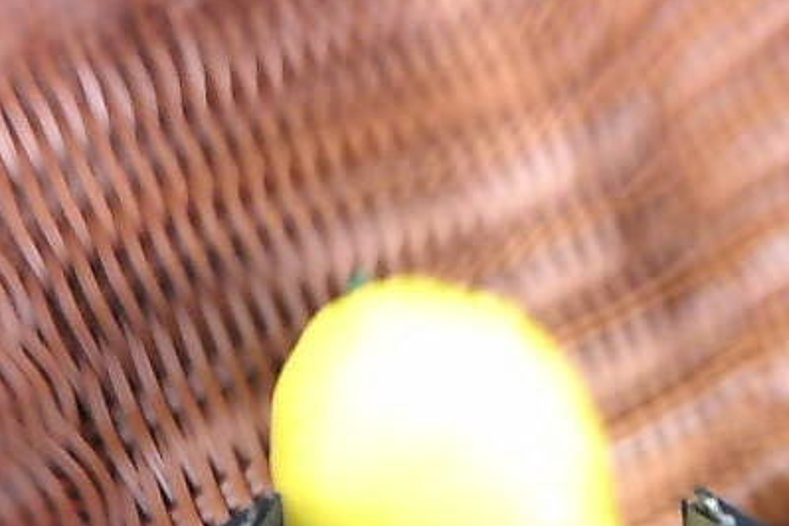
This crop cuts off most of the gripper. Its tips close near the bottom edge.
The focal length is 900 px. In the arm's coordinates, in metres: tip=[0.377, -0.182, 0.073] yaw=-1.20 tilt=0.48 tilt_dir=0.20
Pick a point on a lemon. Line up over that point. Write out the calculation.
Lemon: pixel (449, 507)
Going straight down, the gripper lands at: (487, 522)
Offset right in the picture: about -0.006 m
Offset up in the picture: about 0.002 m
Picture right, in the arm's axes = (cos(yaw), sin(yaw)) = (cos(-1.20), sin(-1.20)) = (0.362, -0.932)
Picture up, in the arm's axes = (-sin(yaw), cos(yaw)) = (0.932, 0.362)
Move = offset right * picture right + offset up * picture up = -0.006 * (0.362, -0.932) + 0.002 * (0.932, 0.362) = (0.000, 0.006) m
Target = tip + move = (0.377, -0.182) + (0.000, 0.006) = (0.377, -0.176) m
Length of the move = sqrt(0.000^2 + 0.006^2) = 0.006 m
Lined up before moving (within 0.02 m)? 0.006 < 0.02, so yes
